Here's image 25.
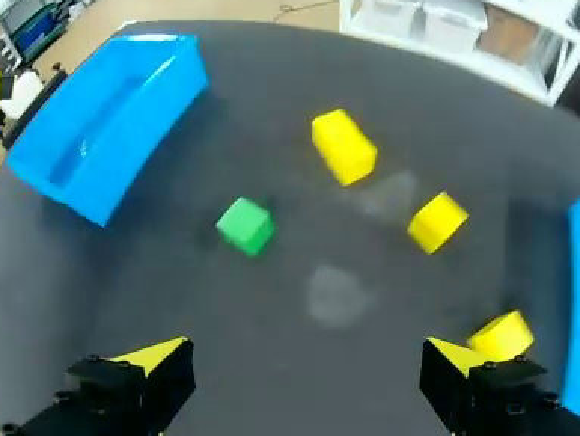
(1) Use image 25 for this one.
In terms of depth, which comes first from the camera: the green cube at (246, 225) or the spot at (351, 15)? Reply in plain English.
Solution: From the camera's viewpoint, the closer of the green cube at (246, 225) and the spot at (351, 15) is the green cube at (246, 225).
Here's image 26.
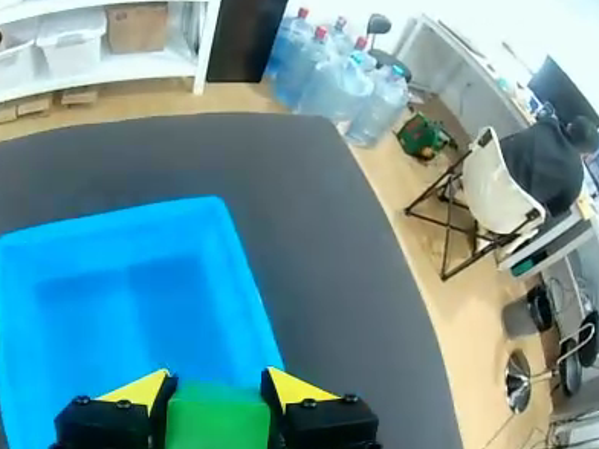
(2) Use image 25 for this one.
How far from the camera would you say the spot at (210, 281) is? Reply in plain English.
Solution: Along the camera's viewing axis, the spot at (210, 281) is 0.252 metres out.
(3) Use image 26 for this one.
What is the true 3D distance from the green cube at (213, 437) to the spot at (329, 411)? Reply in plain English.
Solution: The vector from the green cube at (213, 437) to the spot at (329, 411) has a length of 0.037 metres.
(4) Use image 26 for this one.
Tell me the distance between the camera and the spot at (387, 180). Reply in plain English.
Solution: The camera's distance to the spot at (387, 180) comes out to 1.567 metres.
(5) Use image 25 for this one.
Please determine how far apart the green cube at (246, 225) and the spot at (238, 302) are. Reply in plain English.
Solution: In the real scene, the green cube at (246, 225) and the spot at (238, 302) are separated by 0.060 metres, point to point.
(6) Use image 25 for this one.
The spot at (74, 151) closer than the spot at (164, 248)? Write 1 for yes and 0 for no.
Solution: 0
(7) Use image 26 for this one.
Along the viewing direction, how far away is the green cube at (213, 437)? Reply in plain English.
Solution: From where the picture was taken, the green cube at (213, 437) is about 0.081 metres away.
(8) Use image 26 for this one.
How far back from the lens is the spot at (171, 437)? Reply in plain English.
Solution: The distance from the camera to the spot at (171, 437) is 0.078 metres.
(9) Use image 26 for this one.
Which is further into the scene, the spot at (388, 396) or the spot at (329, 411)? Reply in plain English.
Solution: For the spot at (388, 396) versus the spot at (329, 411), the deeper object is the spot at (388, 396).
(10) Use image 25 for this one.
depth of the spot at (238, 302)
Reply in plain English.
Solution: From the lens, the spot at (238, 302) is about 0.241 metres away.
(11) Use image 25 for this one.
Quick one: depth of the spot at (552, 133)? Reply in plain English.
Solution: The spot at (552, 133) sits 0.289 metres from the camera.
